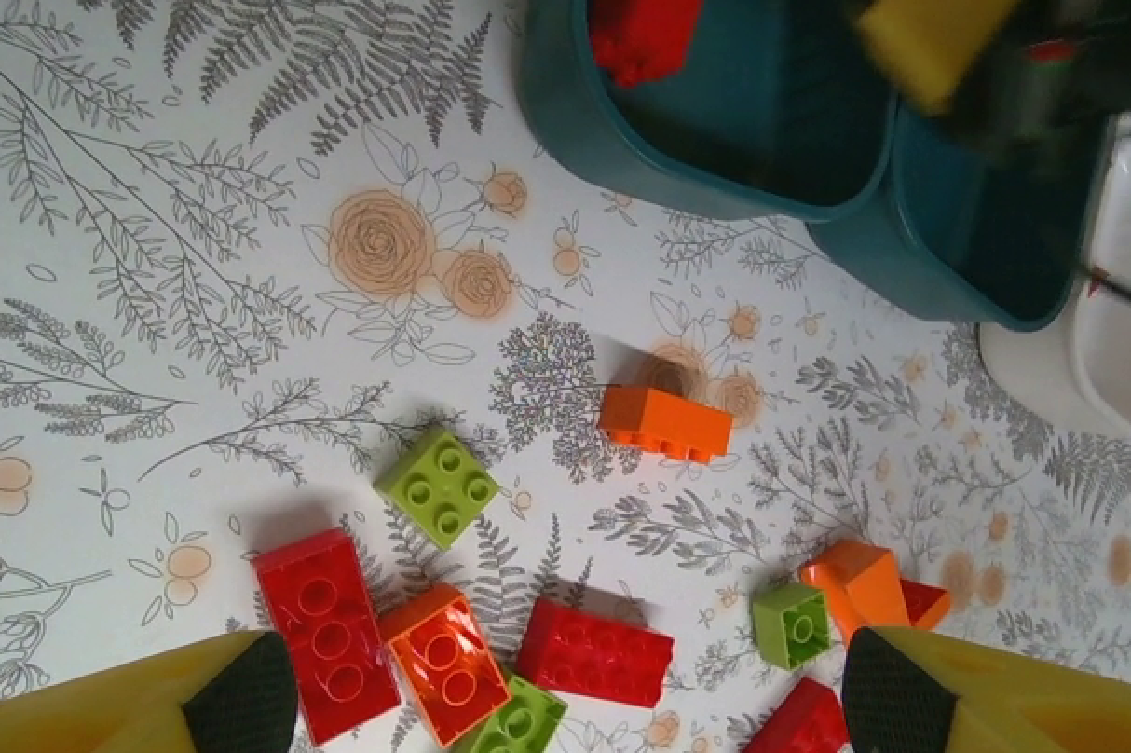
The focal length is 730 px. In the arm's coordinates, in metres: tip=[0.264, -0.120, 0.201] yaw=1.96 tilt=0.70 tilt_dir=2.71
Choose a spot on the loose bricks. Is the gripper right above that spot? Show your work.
Loose bricks: at (595, 653)
Where the gripper would land: (286, 500)
Offset right in the picture ≈ 0.116 m
Offset up in the picture ≈ -0.069 m
Picture right, in the arm's axes = (cos(yaw), sin(yaw)) = (cos(1.96), sin(1.96)) = (-0.379, 0.925)
Picture up, in the arm's axes = (-sin(yaw), cos(yaw)) = (-0.925, -0.379)
Move = offset right × picture right + offset up × picture up = 0.116 × (-0.379, 0.925) + (-0.069) × (-0.925, -0.379) = (0.020, 0.133) m
New position = tip + move = (0.264, -0.120) + (0.020, 0.133) = (0.284, 0.013) m
Distance to move = √(0.020² + 0.133²) = 0.134 m
Lined up (within 0.02 m)? 0.134 ≥ 0.02, so no
